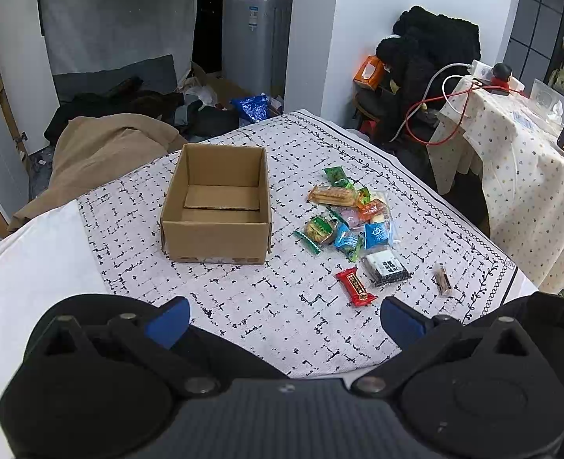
The white patterned cloth at pixel (249, 301) has a depth from the camera of forty-one centimetres.
In the comparison between the tan blanket at pixel (104, 150) and the white appliance at pixel (255, 40), the closer to the camera is the tan blanket.
Looking through the camera, point (442, 253) is about forty-nine centimetres away.
Point (167, 97) is at a depth of one hundred forty-five centimetres.
From the viewpoint of this photo, point (273, 189) is fifty-seven centimetres away.
The nearer to the camera, of point (329, 113) and point (261, 290), is point (261, 290).
